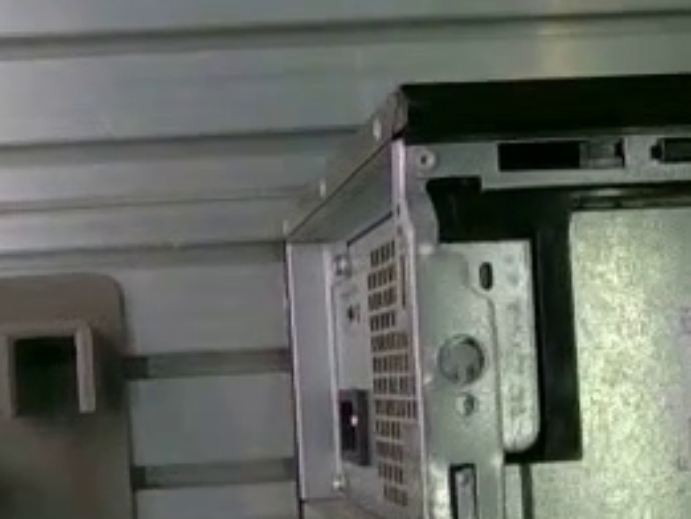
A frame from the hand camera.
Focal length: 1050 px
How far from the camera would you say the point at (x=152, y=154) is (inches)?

about 15.0 in

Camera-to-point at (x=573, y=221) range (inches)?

about 9.4 in

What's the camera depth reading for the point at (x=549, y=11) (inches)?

about 16.5 in

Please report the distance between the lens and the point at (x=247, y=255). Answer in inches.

about 15.1 in

